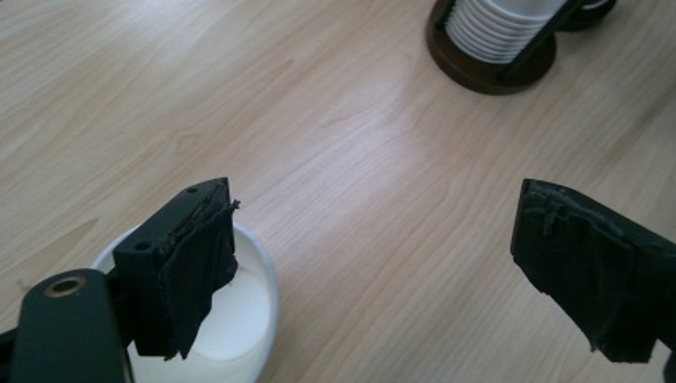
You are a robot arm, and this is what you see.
which nearer the white paper cup at (230,335) vs the spot at (633,16): the white paper cup at (230,335)
depth reading for the spot at (660,146): 0.273 m
farther from viewpoint the spot at (562,63) vs the spot at (356,318): the spot at (562,63)
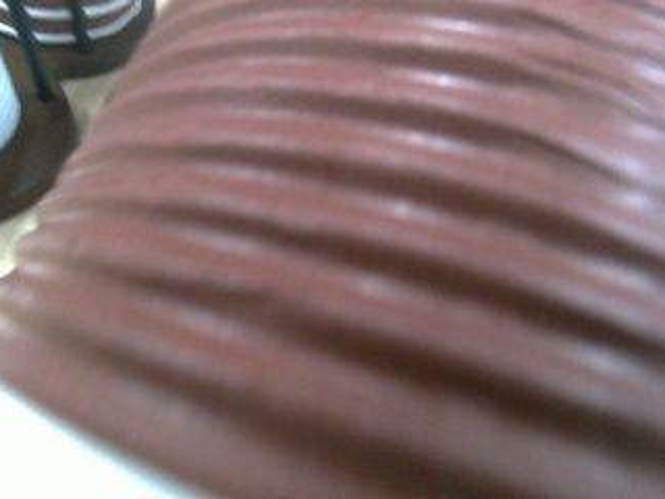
which nearer the spot at (111,57) vs the spot at (23,192): the spot at (23,192)
depth reading for the spot at (21,161): 0.189 m
farther from viewpoint the spot at (3,90) vs the spot at (63,96): the spot at (63,96)
